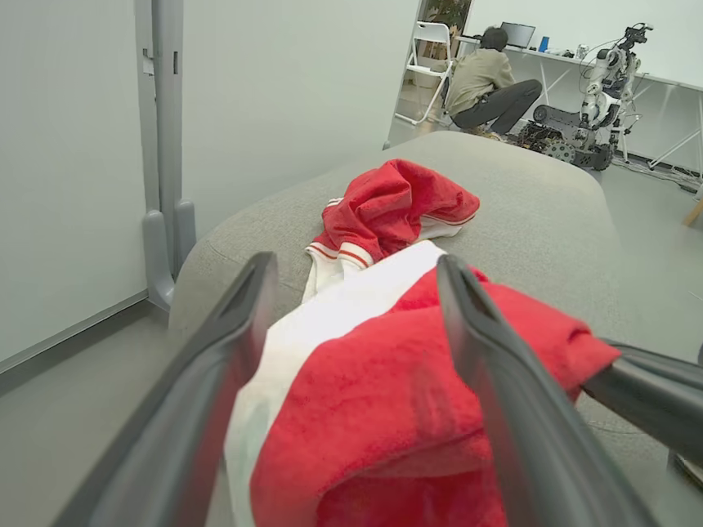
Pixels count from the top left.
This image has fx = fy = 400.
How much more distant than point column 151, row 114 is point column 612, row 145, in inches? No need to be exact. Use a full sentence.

With point column 151, row 114 set to zero depth, point column 612, row 145 sits at 81 inches.

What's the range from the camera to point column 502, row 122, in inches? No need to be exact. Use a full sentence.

Point column 502, row 122 sits 112 inches from the camera.

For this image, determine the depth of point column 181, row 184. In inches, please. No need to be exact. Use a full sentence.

From the lens, point column 181, row 184 is about 29 inches away.

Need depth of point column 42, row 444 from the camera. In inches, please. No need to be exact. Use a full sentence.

Point column 42, row 444 has a depth from the camera of 22 inches.

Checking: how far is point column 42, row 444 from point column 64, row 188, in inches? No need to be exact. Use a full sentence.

The actual distance between point column 42, row 444 and point column 64, row 188 is close to 14 inches.

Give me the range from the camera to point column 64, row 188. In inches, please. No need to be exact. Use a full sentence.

The distance from the camera to point column 64, row 188 is 21 inches.

